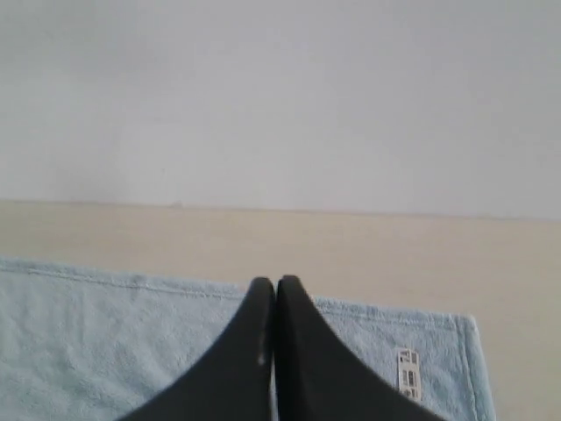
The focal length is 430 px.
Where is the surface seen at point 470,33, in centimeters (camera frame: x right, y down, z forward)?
(22.3, -19.7, 51.7)

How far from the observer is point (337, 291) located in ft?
1.774

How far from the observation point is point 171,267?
1.921 ft

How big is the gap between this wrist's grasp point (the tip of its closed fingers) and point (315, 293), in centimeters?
42.9

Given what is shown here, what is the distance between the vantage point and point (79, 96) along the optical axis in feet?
2.026

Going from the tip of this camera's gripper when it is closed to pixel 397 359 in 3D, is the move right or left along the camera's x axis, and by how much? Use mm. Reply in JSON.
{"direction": "right", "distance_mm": 121}

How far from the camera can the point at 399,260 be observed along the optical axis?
0.584m

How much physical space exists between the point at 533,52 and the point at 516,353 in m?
0.344

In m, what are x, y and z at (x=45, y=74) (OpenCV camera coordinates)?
(-0.323, -0.174, 0.603)

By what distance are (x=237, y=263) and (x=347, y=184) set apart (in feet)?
0.672

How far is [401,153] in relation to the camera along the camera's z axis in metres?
0.618

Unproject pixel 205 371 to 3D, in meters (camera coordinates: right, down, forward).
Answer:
(-0.012, 0.028, 0.073)

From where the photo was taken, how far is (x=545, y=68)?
53.2 centimetres

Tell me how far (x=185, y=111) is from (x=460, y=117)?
373 millimetres

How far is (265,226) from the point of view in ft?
2.157

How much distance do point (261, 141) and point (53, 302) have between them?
336 millimetres

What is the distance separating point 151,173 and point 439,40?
0.447 metres

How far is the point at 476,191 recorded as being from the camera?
641 mm

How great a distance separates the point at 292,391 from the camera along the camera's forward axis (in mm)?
83

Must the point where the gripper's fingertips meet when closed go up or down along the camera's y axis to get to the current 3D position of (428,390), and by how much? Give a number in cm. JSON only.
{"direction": "down", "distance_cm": 15.0}

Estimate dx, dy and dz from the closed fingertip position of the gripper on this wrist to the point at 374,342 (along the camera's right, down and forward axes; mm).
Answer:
(101, 120, 353)

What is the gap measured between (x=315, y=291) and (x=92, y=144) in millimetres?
400
